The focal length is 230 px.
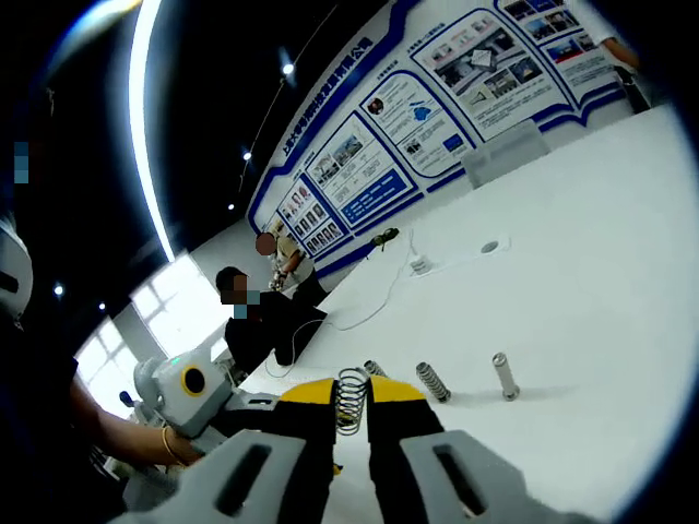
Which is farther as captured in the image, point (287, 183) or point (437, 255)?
point (287, 183)

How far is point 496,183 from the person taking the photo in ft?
2.359

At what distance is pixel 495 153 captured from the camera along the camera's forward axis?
2.455ft

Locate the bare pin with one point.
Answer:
(350,399)

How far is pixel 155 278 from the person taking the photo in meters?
3.304

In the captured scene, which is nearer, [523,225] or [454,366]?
[454,366]

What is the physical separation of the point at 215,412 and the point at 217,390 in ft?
0.075

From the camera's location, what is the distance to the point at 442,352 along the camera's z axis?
10.55 inches

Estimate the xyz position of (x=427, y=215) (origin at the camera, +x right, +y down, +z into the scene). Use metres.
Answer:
(0.349, -0.257, 1.025)

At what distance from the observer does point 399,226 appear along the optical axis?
2.664 metres

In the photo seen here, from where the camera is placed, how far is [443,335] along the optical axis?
0.968 feet

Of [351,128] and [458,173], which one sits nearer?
[458,173]

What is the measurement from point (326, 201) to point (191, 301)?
128.77 inches

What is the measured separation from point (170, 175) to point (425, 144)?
3249mm

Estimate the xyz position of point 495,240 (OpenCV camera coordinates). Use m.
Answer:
(0.291, -0.060, 0.405)

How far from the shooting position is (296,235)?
3955 millimetres

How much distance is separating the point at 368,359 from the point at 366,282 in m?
0.414

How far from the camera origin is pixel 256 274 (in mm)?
4615
